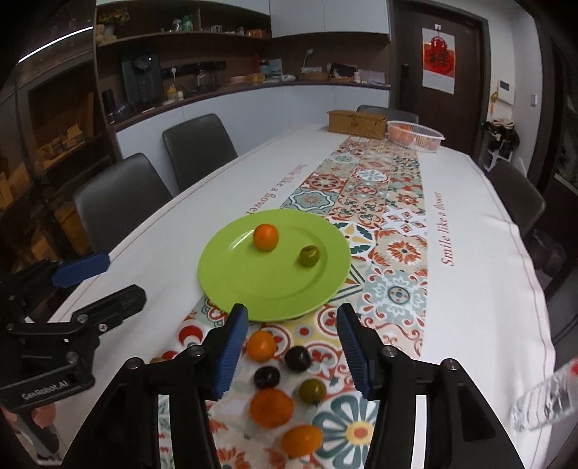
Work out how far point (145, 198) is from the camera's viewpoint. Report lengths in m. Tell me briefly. Point (145, 198) sits 0.727 m from the camera.
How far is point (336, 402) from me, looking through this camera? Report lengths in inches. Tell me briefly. The estimated depth of point (336, 402) from the camera is 7.2 in.
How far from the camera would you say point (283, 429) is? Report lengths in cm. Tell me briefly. The camera is separated from point (283, 429) by 16.5 cm.
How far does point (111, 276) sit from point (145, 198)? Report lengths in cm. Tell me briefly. distance from point (145, 198) to point (111, 276) is roughly 52.2 cm
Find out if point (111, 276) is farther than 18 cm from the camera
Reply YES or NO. YES.
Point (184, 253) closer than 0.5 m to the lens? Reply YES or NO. YES.
